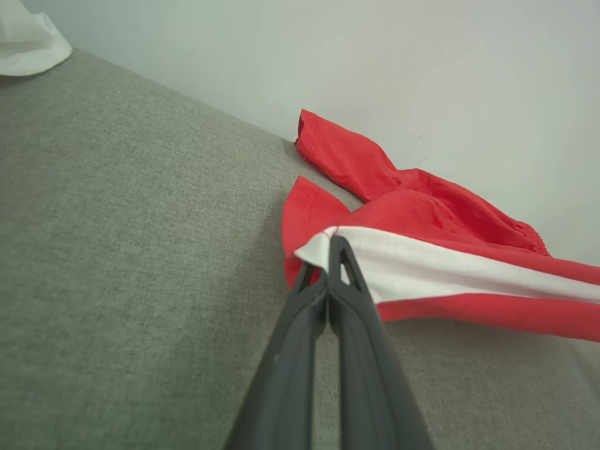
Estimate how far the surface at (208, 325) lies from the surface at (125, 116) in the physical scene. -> about 5.6 in
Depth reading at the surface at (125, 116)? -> about 7.3 in
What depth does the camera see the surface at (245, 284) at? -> about 5.5 in
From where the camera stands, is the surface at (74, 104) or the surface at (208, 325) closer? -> the surface at (208, 325)
